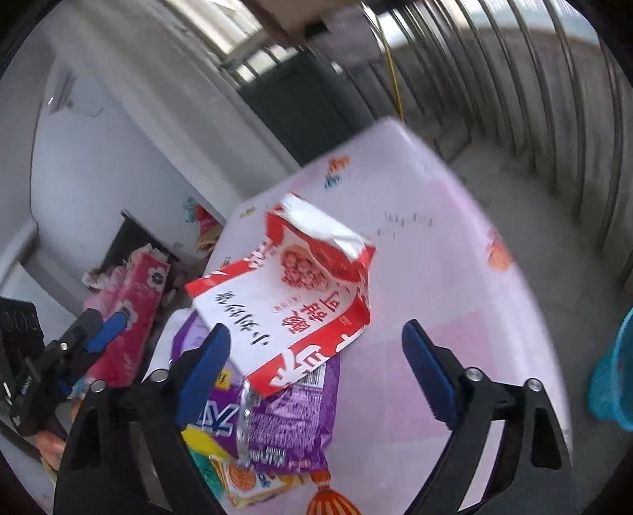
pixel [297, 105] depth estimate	0.804 m
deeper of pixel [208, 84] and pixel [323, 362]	pixel [208, 84]
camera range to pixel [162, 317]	2.012 m
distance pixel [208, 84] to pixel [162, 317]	2.124 m
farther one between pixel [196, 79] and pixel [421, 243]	pixel [196, 79]
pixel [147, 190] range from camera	1.668 m
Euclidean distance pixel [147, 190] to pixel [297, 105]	1.617 m
